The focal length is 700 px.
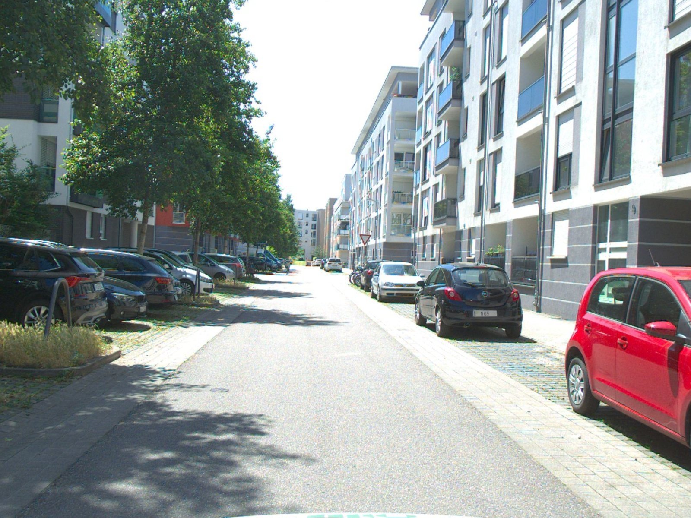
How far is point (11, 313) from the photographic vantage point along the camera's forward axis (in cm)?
1087

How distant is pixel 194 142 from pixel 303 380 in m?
12.9

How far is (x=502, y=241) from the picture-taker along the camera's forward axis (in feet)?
97.0

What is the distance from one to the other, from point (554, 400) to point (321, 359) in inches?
150

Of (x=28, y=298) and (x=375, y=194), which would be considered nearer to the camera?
(x=28, y=298)

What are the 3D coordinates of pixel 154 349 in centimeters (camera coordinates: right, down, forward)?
(-311, 141, 1127)

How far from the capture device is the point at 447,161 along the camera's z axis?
35.4 metres

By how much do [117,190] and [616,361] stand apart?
1643 cm

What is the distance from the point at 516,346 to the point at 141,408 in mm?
7817

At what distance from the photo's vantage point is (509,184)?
86.7 ft

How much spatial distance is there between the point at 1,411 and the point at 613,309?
5964 millimetres

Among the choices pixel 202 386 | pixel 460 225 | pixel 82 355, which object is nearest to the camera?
pixel 202 386

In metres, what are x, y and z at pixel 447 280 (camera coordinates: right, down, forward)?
(2.06, 0.42, 14.12)

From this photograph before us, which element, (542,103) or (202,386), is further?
(542,103)

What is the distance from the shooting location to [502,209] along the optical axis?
1067 inches

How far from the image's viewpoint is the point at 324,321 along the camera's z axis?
16.9m

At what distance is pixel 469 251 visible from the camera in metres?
32.5

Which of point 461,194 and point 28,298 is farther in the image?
point 461,194

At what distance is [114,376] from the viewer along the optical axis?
8622 mm

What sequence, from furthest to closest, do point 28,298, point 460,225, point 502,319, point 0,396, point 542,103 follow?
point 460,225, point 542,103, point 502,319, point 28,298, point 0,396

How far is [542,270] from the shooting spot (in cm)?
2249

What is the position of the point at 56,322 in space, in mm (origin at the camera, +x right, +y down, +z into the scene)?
(-4573, 961, 10919)

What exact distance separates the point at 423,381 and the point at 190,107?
14.6 m
